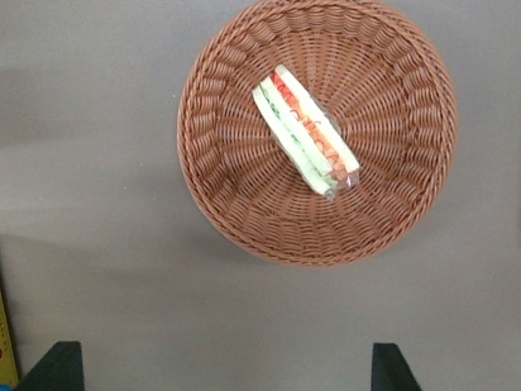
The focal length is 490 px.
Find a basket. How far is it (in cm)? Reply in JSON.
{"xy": [239, 199], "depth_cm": 57.1}
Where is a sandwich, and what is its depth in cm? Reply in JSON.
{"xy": [306, 130], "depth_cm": 47.8}
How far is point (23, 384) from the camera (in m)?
0.121
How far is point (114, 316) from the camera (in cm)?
63.2
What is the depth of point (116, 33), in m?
0.541
